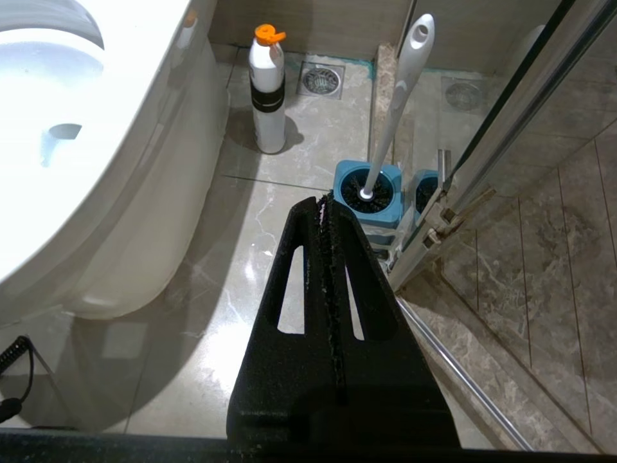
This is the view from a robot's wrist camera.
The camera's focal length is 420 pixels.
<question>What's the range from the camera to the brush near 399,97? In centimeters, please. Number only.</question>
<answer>44.7</answer>
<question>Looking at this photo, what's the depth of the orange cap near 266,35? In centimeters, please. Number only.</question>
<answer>59.5</answer>
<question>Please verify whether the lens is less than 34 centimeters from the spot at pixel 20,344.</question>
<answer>No</answer>
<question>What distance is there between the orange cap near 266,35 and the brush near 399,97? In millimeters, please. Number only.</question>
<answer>260</answer>
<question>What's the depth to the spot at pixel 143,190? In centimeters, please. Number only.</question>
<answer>50.3</answer>
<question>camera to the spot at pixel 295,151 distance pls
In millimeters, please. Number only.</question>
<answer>836</answer>
